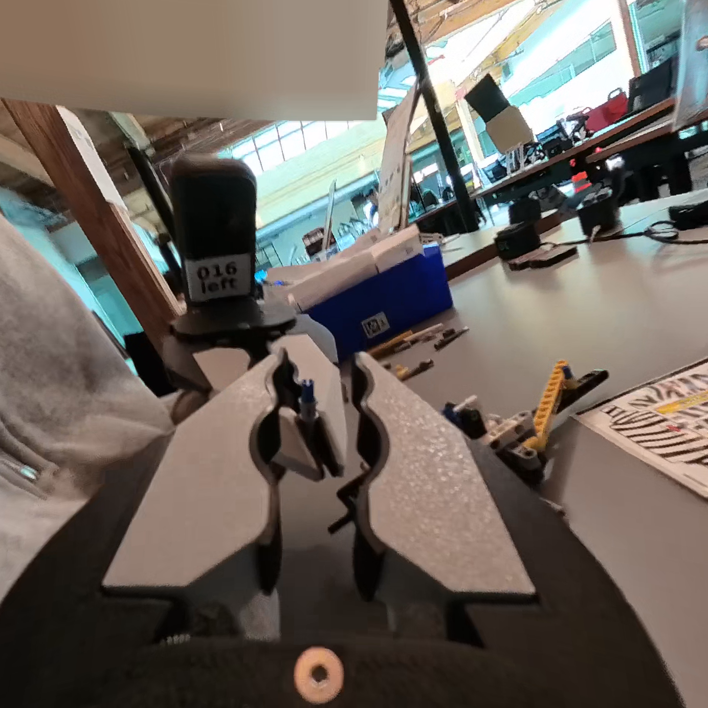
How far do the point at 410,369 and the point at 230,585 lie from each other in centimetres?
45.9

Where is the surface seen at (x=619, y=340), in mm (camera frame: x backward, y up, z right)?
(-360, 8, 214)

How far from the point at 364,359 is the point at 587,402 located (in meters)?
0.233

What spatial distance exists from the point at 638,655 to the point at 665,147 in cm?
262.7

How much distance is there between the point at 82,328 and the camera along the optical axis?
28.2cm

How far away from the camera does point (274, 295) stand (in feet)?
2.346

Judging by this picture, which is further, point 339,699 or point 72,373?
point 72,373

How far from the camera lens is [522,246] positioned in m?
0.827

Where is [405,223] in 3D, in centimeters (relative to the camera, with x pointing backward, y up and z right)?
(-134.2, 39.8, 15.0)

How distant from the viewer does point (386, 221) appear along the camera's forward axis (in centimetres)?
149.6

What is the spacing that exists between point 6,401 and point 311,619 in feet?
0.695

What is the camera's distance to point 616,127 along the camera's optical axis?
7.622ft

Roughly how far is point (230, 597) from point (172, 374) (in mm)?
151

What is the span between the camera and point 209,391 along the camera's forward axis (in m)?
0.177

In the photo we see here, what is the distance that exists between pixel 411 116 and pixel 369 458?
4.733 ft

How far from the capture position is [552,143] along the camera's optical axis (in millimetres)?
2549

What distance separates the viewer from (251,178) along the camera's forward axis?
22.5cm

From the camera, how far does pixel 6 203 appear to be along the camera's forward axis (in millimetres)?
4525

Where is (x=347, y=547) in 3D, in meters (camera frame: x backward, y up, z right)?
(-0.250, -0.123, -0.006)

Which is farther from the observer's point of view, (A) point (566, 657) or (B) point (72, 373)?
(B) point (72, 373)
